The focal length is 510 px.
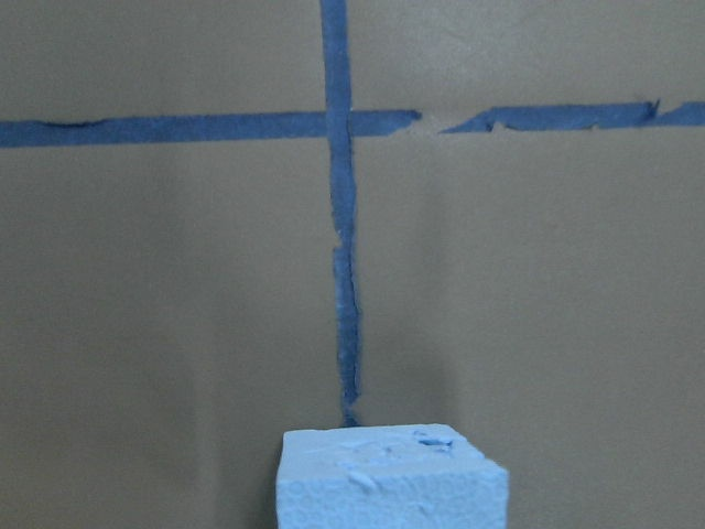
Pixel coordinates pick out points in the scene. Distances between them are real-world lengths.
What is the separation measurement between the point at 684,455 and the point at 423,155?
153 millimetres

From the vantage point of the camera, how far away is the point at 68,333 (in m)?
0.186

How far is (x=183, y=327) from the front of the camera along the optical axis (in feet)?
0.619

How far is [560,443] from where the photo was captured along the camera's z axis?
0.635ft

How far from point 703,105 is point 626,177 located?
0.046 meters

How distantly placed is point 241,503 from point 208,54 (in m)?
0.168

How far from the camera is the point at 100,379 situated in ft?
0.608

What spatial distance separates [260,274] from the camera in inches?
7.55

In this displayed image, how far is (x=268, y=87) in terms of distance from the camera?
198mm

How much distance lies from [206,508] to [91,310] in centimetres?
8.3

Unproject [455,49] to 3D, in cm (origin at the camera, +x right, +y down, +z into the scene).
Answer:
(4.1, -8.7, 20.4)

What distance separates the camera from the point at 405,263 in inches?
7.69

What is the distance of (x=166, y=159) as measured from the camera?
19.3 centimetres

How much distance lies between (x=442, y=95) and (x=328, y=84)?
0.147 ft

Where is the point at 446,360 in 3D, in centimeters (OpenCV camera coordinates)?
(3.5, 3.5, 19.3)

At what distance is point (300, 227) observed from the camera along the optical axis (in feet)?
0.637

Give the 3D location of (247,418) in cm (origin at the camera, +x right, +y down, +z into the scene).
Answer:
(-3.9, 5.5, 18.7)

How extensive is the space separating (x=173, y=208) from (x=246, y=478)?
0.103 metres
